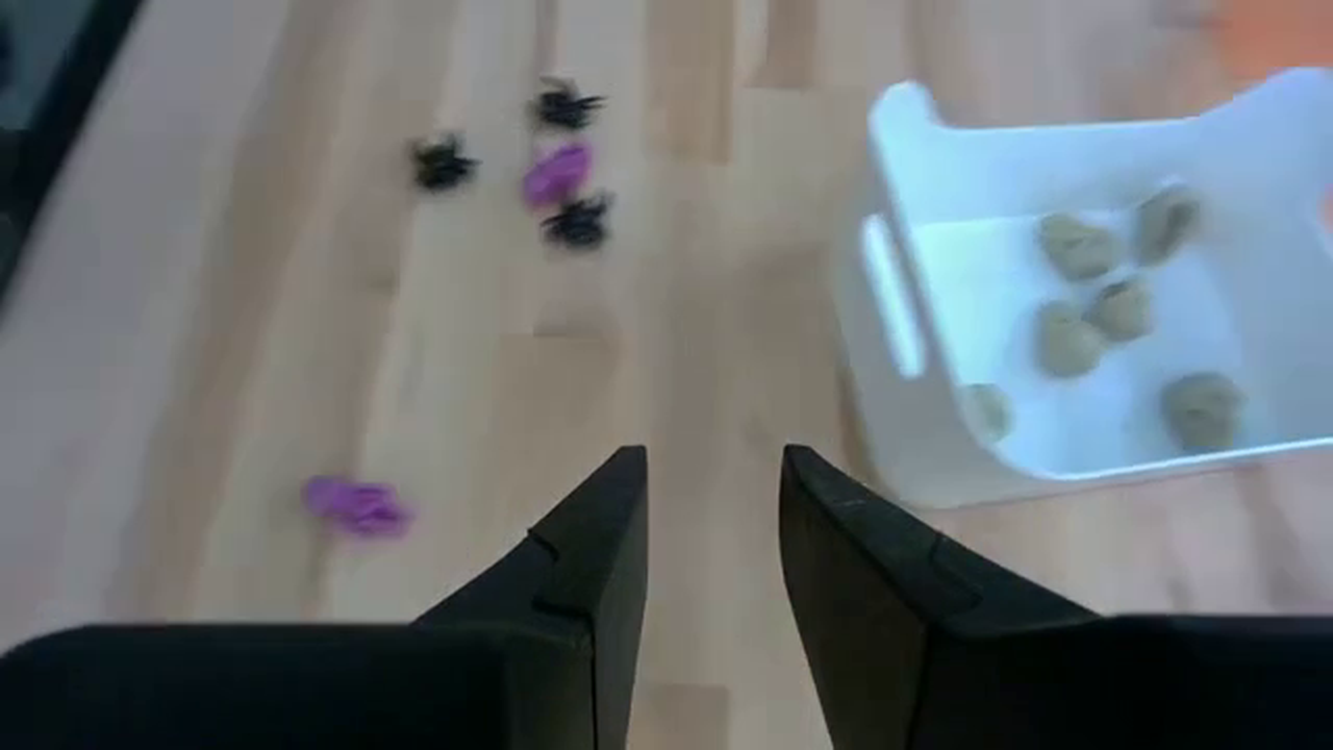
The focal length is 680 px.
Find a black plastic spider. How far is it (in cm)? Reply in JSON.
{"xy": [563, 107], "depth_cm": 30.5}
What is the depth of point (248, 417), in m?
0.240
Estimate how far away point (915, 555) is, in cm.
7.1
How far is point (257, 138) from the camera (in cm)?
28.5
